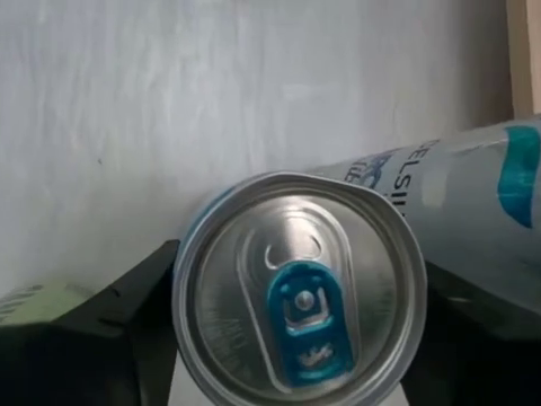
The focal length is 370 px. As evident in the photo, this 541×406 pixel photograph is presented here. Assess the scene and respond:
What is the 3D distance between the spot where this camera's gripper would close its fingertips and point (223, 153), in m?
0.11

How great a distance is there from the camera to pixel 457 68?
0.856ft

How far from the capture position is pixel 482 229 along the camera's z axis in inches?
3.57

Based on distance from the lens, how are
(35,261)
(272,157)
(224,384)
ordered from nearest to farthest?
(224,384) → (35,261) → (272,157)

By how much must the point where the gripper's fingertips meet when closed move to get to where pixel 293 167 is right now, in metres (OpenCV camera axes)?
(0.010, -0.040, 0.112)

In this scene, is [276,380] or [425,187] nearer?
[276,380]

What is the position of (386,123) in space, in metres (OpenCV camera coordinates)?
(0.075, -0.052, 0.243)

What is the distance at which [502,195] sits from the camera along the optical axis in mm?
88

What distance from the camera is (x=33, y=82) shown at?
0.580ft

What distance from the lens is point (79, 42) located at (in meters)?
0.18

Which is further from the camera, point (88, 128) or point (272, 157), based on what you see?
point (272, 157)

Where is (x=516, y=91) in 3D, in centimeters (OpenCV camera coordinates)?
(14.8, -6.7, 22.9)

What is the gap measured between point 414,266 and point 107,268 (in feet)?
0.53

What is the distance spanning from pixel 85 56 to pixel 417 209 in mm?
177

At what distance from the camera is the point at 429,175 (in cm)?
11.4

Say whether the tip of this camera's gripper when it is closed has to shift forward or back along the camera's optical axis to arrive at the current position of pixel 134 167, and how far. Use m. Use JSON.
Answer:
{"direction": "forward", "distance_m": 0.083}

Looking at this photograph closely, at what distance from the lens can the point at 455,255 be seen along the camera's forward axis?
0.10 metres

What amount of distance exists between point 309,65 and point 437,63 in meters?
0.10

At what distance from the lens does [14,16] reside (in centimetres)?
17.4

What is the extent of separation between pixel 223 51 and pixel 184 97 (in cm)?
3.6

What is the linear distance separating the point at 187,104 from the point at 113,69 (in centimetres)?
4.3

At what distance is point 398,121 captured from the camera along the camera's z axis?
0.806 feet

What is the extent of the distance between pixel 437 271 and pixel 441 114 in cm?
20.2

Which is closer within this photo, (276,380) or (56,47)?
(276,380)

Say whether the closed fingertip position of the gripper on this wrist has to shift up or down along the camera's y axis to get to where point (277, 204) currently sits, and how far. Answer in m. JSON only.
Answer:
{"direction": "up", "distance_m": 0.018}

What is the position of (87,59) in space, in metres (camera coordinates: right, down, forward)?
(-0.096, -0.076, 0.185)

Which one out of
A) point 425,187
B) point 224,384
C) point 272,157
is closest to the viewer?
point 224,384
